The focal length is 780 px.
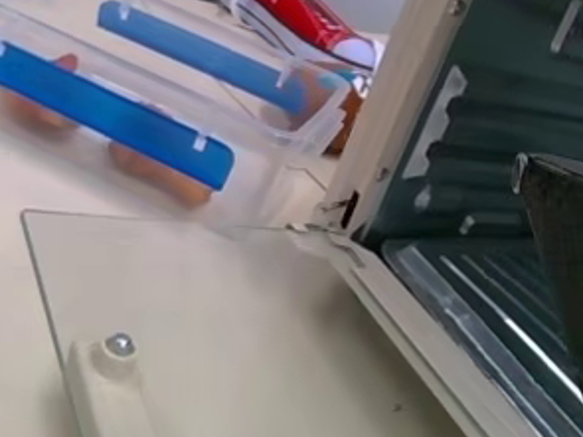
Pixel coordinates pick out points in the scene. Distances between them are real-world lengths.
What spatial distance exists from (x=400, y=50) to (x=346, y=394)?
0.477 feet

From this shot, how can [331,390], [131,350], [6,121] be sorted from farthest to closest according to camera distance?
[6,121] > [331,390] > [131,350]

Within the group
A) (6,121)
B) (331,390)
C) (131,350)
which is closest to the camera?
(131,350)

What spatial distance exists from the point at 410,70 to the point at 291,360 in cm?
13.2

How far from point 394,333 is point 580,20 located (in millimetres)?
164

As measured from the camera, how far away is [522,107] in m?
0.37

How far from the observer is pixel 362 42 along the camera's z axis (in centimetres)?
68.8

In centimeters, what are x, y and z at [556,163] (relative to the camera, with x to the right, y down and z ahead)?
(3.2, -0.7, 9.9)

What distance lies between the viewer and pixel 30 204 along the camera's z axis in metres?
0.38

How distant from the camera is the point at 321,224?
0.37m

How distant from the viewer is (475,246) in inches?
15.52

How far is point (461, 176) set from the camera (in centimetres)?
38.0

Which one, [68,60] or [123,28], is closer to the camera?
[68,60]

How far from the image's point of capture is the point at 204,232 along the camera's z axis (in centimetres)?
40.5

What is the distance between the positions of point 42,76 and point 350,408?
0.21m

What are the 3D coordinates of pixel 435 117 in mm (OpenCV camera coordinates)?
(64, -46, 351)

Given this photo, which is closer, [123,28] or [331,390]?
[331,390]

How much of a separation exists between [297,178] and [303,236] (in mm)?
162

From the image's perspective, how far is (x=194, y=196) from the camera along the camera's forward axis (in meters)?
0.43

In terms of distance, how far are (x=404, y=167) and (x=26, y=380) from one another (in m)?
0.18

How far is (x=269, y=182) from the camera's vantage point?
0.41 meters

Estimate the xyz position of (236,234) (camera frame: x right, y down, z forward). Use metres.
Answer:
(-0.029, 0.007, 0.413)
